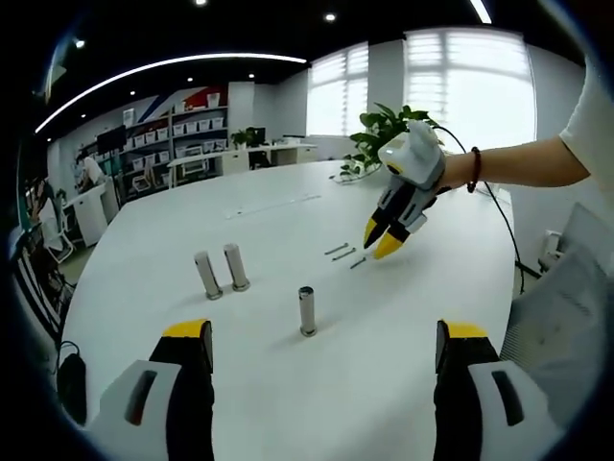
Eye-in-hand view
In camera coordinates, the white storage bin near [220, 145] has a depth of 4.233 m.
